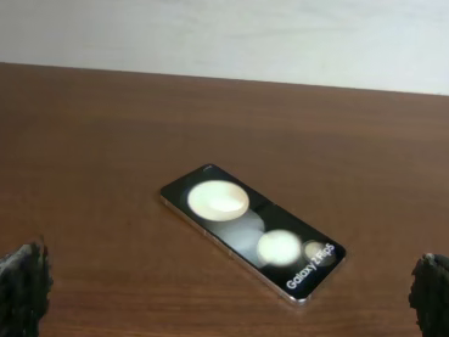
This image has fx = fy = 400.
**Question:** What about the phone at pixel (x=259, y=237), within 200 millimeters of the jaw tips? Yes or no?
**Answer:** no

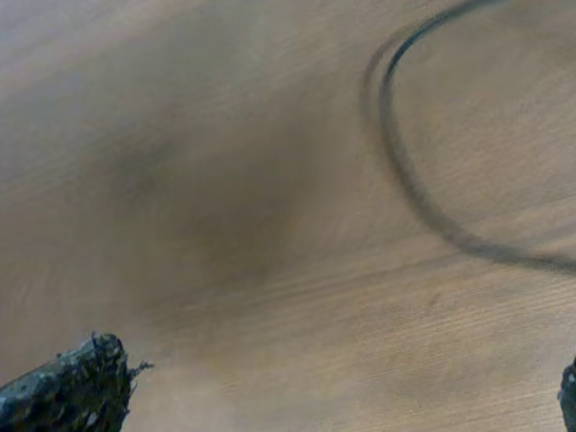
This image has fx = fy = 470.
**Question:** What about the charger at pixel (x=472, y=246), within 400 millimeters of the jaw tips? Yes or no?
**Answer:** yes

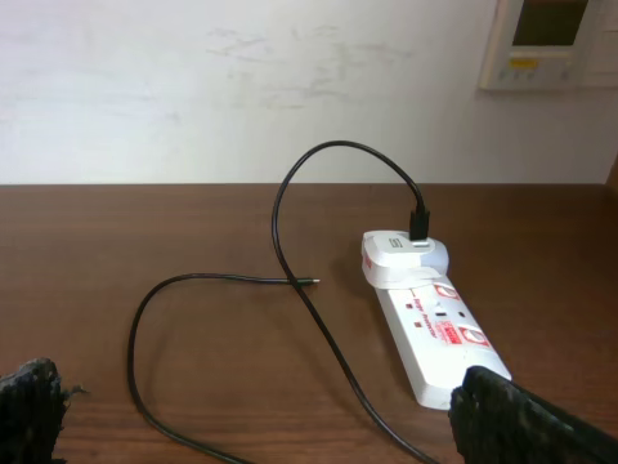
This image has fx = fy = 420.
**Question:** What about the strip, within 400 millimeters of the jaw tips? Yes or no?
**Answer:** yes

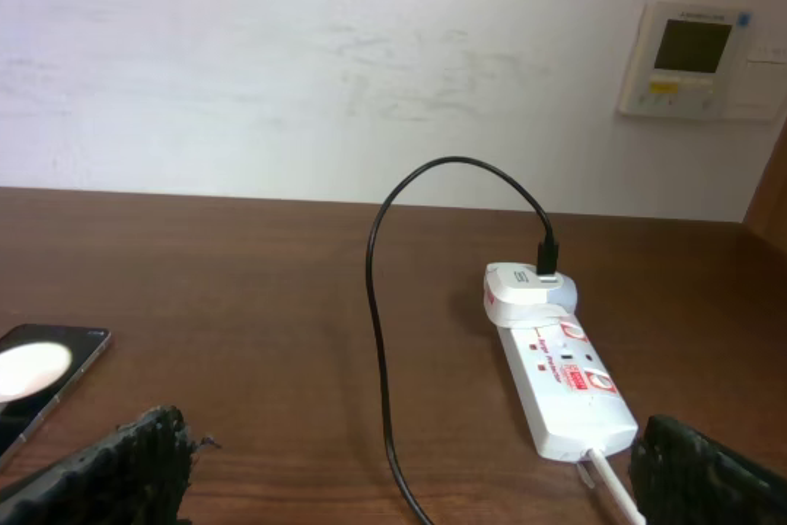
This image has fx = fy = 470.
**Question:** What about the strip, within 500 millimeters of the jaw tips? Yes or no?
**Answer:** yes

